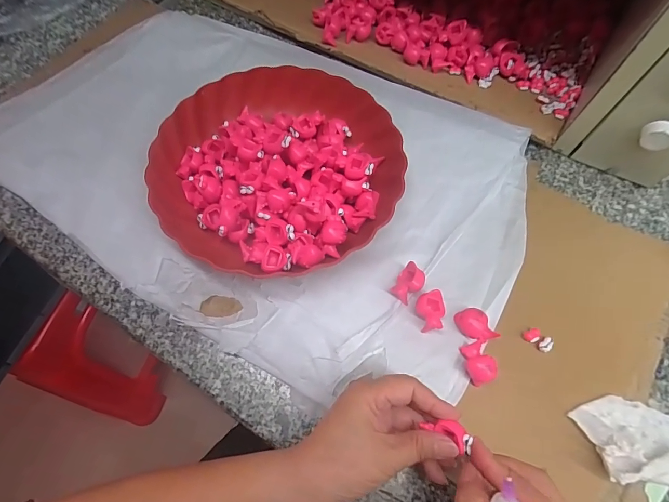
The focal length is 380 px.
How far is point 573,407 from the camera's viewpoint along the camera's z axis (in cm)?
32.6

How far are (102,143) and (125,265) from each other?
0.488 feet

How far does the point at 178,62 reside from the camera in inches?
17.95

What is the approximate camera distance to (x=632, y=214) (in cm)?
42.2

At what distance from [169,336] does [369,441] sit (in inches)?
7.76

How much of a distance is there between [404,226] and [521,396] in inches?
7.09

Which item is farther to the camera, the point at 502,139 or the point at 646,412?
the point at 502,139

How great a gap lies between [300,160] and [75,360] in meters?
0.592

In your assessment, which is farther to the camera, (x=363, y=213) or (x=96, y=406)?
(x=96, y=406)

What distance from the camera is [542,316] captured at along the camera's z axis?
13.87 inches

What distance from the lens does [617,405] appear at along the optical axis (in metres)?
0.326

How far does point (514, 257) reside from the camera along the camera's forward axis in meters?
0.375

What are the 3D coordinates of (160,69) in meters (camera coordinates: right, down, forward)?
(-0.215, -0.222, 0.446)

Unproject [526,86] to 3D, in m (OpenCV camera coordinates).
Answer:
(0.227, -0.197, 0.467)

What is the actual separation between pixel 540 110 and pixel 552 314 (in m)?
0.244

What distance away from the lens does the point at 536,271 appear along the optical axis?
371 mm

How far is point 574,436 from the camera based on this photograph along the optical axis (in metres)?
0.317

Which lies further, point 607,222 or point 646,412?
point 607,222

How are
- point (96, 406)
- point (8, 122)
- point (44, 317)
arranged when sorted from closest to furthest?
point (8, 122), point (44, 317), point (96, 406)

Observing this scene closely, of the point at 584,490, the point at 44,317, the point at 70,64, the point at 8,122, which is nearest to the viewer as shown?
the point at 584,490

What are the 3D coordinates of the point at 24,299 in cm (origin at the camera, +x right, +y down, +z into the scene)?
(-45.8, 7.1, 52.0)

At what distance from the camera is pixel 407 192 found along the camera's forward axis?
0.407 meters

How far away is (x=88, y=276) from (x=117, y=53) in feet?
0.970
